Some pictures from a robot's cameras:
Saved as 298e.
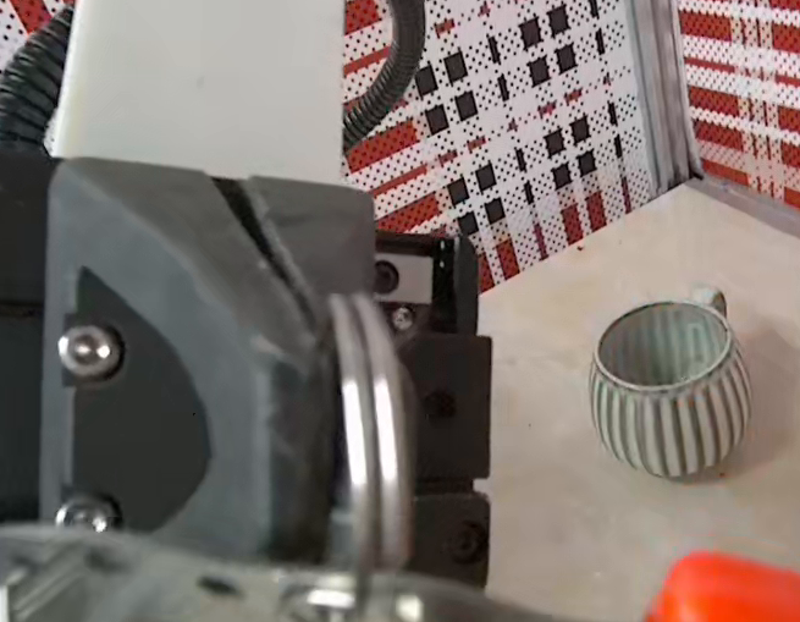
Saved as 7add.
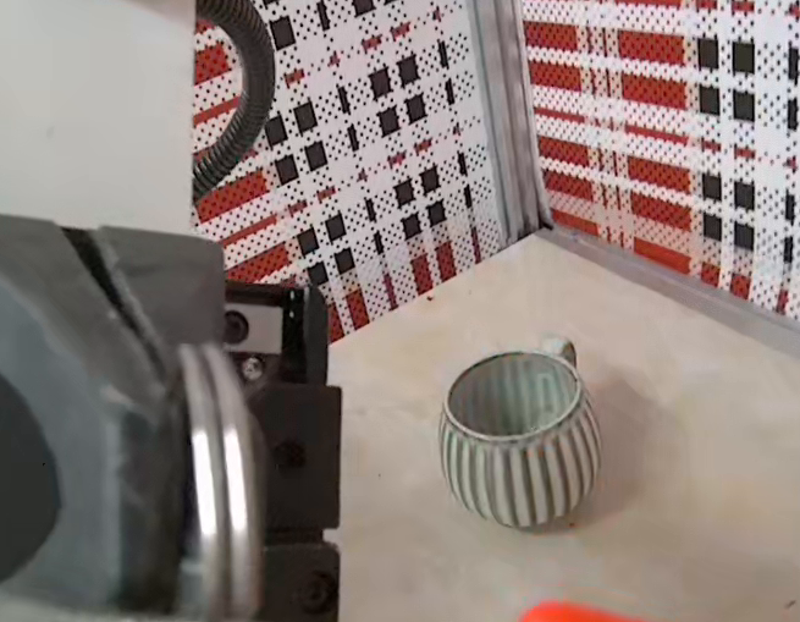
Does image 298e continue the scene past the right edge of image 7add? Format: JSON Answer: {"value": "no"}
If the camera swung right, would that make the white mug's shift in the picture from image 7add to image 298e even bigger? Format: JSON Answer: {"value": "no"}
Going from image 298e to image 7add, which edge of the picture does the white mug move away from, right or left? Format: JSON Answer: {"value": "right"}
